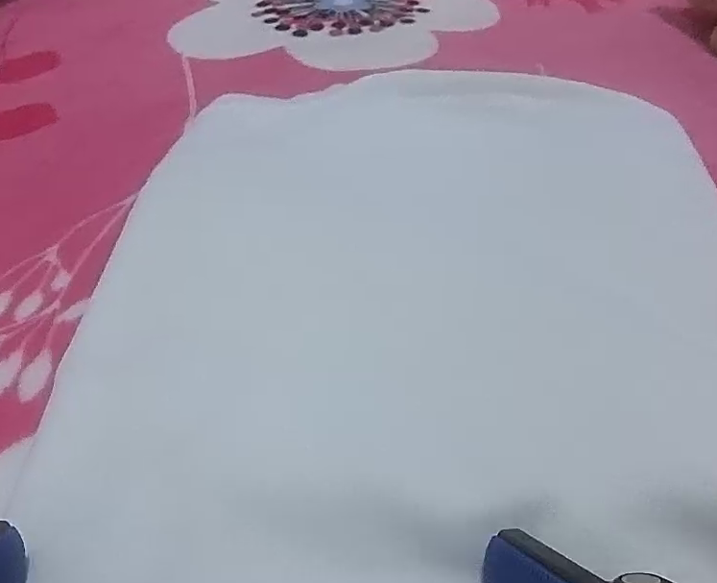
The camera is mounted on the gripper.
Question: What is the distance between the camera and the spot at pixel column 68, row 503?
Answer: 0.145 meters

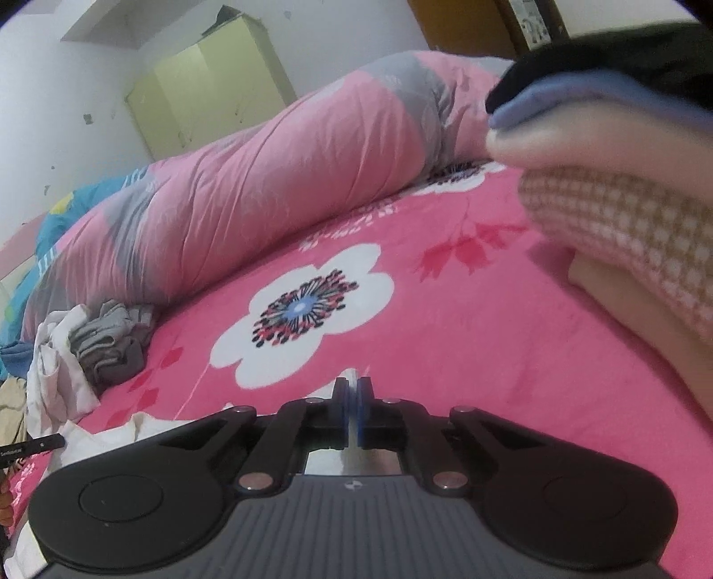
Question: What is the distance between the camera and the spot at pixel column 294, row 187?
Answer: 0.515 meters

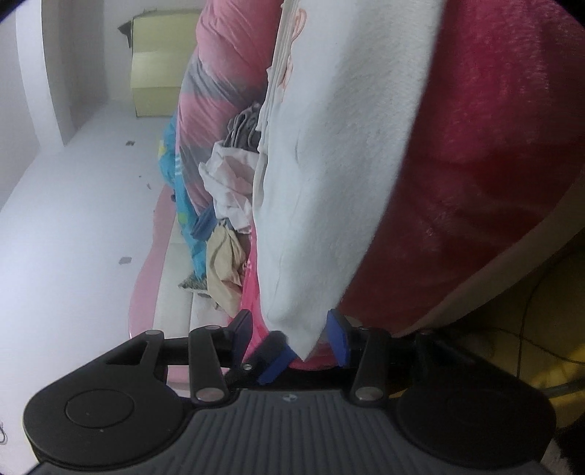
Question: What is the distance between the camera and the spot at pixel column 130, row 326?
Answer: 1.117 meters

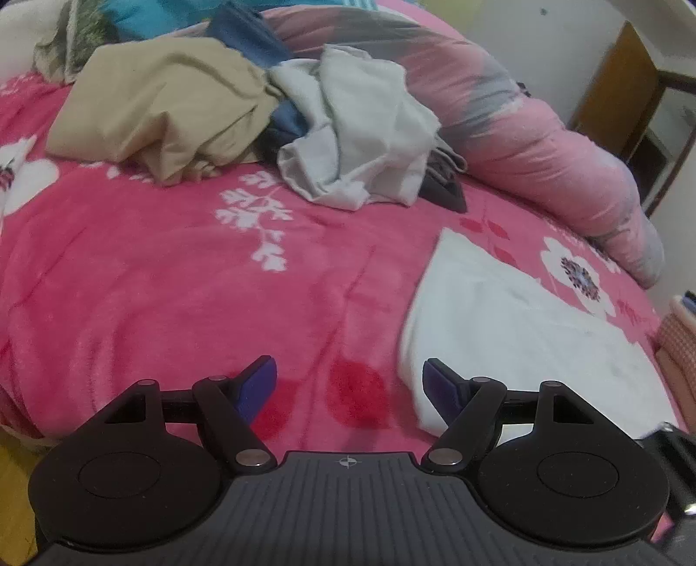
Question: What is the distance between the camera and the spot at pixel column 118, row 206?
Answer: 0.211 meters

